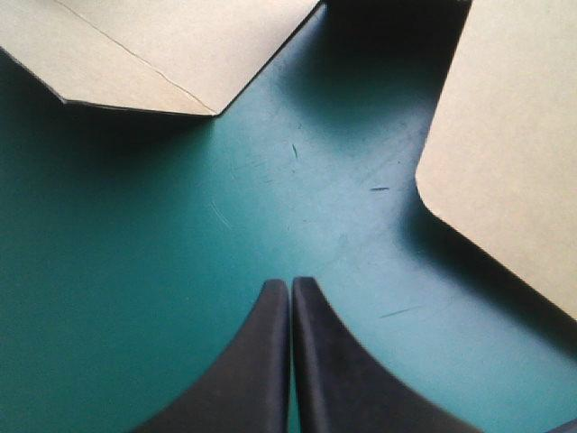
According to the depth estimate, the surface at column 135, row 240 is 0.242 meters from the camera.
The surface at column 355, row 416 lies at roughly 0.061 meters from the camera.
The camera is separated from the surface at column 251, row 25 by 0.278 meters.
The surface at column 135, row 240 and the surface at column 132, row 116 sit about 0.077 meters from each other.
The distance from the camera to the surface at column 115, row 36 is 0.288 meters.
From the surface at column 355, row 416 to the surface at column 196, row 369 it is 0.172 meters.
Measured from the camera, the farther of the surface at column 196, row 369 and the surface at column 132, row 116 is the surface at column 132, row 116.
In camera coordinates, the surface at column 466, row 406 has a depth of 0.197 meters.
